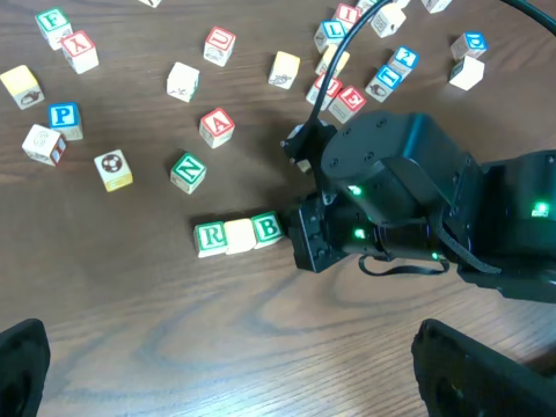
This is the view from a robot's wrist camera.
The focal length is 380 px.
For the fingers to line up with the pale yellow-faced cube at (285,68), the hand should shift 73mm to the right.
The approach-axis offset between the TCP and the pale yellow-faced cube at (285,68) is 432mm.
For the arm to point straight at the pale yellow-faced cube at (285,68), its up/down shift in the gripper's own frame is 23mm up.
